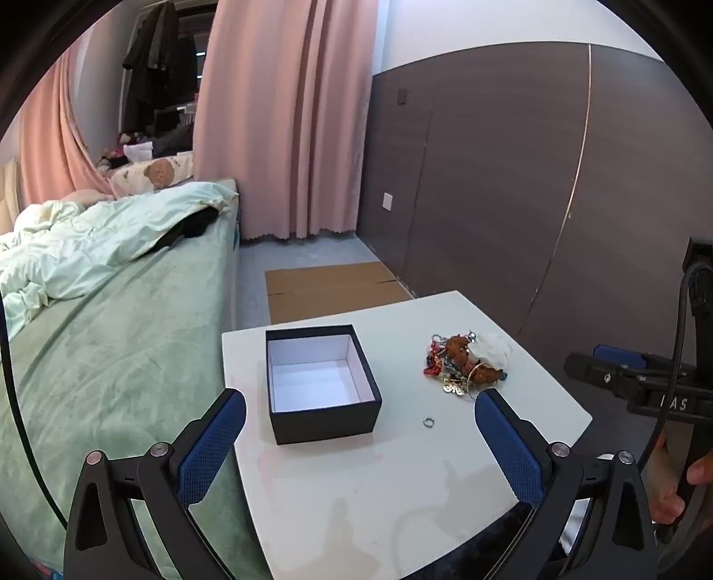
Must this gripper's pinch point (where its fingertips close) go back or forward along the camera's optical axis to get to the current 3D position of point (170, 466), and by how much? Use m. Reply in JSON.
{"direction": "back", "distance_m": 0.078}

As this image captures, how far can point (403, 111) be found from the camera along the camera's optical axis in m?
1.126

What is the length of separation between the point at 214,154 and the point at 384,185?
1024 millimetres

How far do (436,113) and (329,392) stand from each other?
1171 mm

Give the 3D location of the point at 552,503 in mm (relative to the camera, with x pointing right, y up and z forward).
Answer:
(47, -47, 41)

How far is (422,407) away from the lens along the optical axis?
0.306 m

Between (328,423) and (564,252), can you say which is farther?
(564,252)

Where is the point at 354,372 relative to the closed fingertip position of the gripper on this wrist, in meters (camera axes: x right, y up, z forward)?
(-0.005, -0.039, 0.189)

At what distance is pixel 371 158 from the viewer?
5.017 feet

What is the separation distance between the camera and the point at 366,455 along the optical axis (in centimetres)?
24.9

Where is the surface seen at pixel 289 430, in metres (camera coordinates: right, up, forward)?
(-0.064, -0.112, 0.233)

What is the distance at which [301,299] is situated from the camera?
1236mm

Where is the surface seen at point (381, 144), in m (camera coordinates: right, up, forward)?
(0.134, 0.961, 1.390)

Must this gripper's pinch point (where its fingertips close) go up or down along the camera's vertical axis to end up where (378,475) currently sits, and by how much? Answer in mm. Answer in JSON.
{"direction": "down", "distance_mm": 126}

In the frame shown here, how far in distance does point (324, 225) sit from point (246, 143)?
75.0 centimetres

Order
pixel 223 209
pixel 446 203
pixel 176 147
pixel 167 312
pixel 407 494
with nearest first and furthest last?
pixel 407 494 < pixel 167 312 < pixel 223 209 < pixel 446 203 < pixel 176 147

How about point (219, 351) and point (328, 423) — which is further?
point (219, 351)

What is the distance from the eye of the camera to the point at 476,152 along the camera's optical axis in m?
0.790

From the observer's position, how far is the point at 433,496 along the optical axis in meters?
0.213

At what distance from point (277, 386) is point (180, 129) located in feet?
6.137

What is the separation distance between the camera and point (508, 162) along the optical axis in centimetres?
67.6

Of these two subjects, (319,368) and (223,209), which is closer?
(319,368)

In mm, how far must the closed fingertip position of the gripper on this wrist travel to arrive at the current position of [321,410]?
112

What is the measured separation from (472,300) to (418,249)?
1.335 feet

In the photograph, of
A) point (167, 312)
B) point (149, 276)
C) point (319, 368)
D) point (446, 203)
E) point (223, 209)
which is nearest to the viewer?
point (319, 368)

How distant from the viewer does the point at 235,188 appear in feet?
3.988

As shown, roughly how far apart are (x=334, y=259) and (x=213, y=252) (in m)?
1.026
